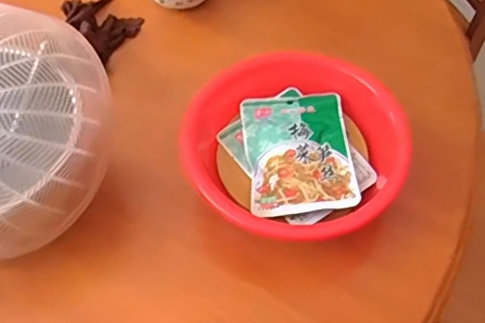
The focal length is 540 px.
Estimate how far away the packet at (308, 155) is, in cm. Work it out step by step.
Edges: (293, 97), (306, 213)
Real size ≈ 12.4 cm
Apparent size = √((306 - 293)² + (213 - 97)²) = 117 px
Distance from the camera = focal length × real size / apparent size = 540 × 12.4 / 117 = 57.2 cm
